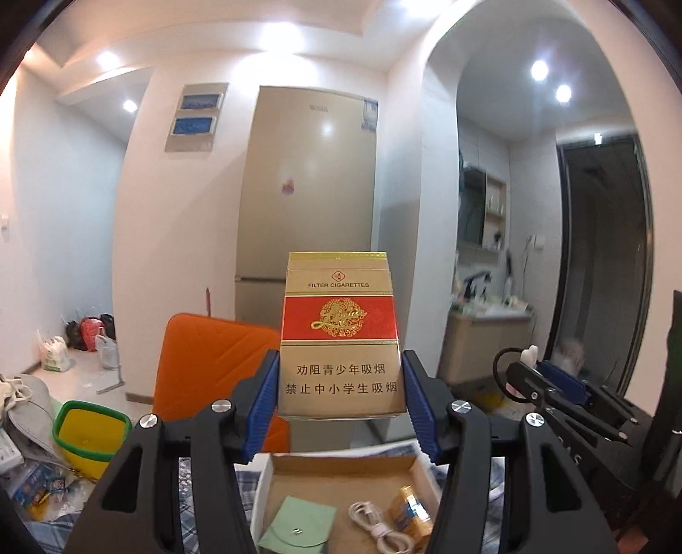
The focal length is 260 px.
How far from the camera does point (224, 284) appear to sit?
1393 mm

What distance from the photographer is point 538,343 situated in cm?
154.8

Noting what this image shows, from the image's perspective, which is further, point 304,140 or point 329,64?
point 329,64

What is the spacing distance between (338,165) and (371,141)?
0.633ft

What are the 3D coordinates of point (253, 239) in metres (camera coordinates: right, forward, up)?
(-0.320, 0.912, 0.176)

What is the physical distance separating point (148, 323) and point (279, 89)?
1.470m

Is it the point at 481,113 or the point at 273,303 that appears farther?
the point at 481,113

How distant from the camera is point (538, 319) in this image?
157.2cm

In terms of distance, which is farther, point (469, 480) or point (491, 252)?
point (491, 252)

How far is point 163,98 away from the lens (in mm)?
1066

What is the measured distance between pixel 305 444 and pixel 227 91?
2.081m

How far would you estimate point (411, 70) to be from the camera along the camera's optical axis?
1.129 m

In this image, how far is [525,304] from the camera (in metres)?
1.604

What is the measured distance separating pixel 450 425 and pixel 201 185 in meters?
1.589

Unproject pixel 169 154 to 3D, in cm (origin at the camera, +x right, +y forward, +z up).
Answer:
(-102.7, 117.1, 79.7)

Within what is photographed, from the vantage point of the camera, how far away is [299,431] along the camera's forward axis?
1.096 meters

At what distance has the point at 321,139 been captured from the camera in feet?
3.015

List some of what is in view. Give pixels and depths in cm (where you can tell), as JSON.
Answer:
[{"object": "green pouch", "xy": [296, 529]}, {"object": "small yellow tube", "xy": [411, 512]}, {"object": "plaid cloth", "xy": [187, 516]}, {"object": "white cable", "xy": [380, 526]}, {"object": "beige fridge", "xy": [307, 200], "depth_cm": 94.4}, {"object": "hair tie", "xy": [496, 367]}]
